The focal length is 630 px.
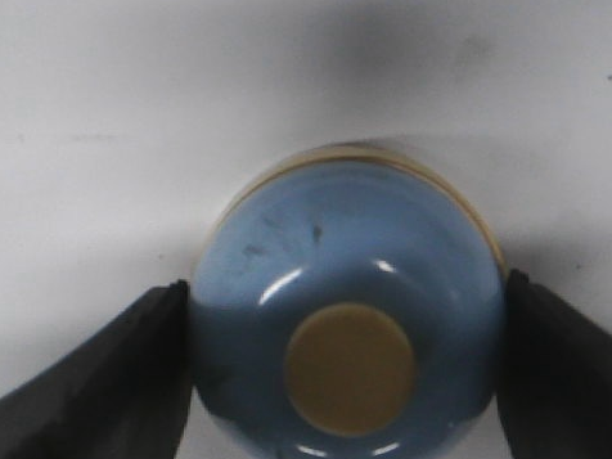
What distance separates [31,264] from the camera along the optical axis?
14.0 centimetres

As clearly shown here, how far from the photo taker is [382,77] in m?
0.133

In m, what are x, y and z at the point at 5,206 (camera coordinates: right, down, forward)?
(-0.063, -0.005, 0.139)

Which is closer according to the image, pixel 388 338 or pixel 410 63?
pixel 388 338

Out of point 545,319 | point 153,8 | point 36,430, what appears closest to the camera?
point 36,430

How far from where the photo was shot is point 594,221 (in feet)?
0.445

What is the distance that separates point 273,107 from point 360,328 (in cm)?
6.0

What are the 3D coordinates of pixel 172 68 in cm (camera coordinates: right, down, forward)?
(-2.8, -3.4, 13.4)

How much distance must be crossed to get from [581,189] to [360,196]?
0.203 feet

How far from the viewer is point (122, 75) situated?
0.440ft

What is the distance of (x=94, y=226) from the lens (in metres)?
0.139

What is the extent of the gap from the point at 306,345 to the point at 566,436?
0.130ft

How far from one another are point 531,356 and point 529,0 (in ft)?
0.247

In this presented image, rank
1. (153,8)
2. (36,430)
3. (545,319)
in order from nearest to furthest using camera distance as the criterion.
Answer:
(36,430)
(545,319)
(153,8)

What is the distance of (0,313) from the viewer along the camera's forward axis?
142 mm

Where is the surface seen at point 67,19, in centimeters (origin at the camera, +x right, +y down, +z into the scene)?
(-4.9, -4.4, 13.3)

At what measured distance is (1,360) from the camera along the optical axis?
14.4 centimetres

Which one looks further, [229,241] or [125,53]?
[125,53]

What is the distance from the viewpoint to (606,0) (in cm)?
12.8

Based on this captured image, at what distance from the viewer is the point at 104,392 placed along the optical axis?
86mm

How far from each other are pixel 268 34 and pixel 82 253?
0.061m
